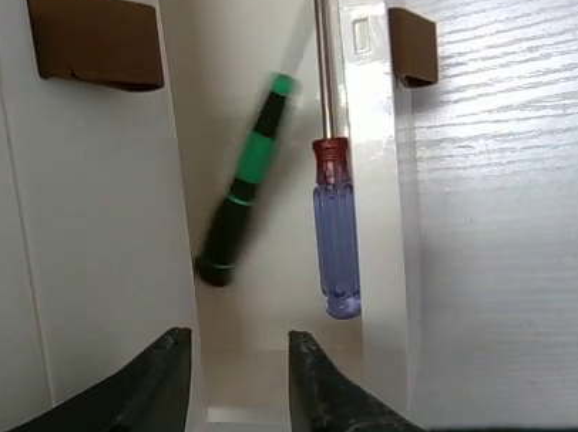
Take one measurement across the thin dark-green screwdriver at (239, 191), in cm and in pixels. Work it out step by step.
True size ≈ 9.9 cm
Endpoints: (209, 283), (279, 73)
Size in the image = √((279 - 209)² + (283 - 73)²) = 221 px
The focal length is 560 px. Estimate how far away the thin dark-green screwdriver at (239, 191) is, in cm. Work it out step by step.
Depth = focal length × true size / size in the image = 560 × 9.9 / 221 = 25.1 cm
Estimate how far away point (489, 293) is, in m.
0.231
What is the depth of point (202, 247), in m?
0.264
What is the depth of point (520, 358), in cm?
23.1
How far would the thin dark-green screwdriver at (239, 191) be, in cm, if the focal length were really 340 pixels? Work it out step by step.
Depth = focal length × true size / size in the image = 340 × 9.9 / 221 = 15.2 cm
